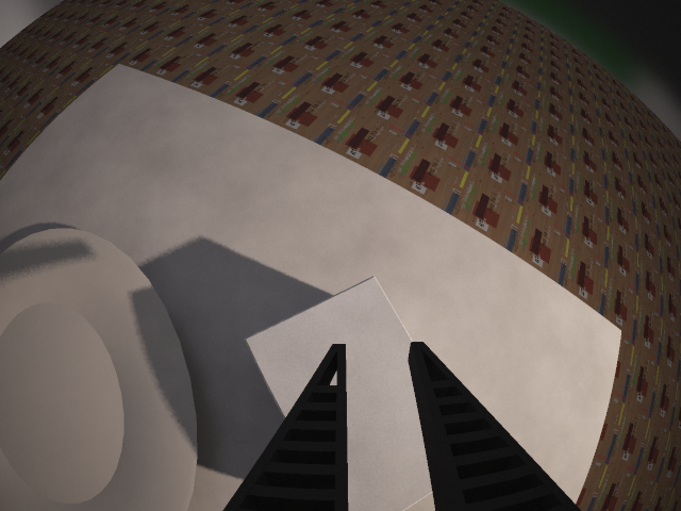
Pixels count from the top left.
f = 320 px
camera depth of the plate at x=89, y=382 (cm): 14.6
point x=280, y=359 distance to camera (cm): 12.5
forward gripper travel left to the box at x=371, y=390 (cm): 1.8
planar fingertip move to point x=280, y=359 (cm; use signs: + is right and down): (-3.5, 2.7)
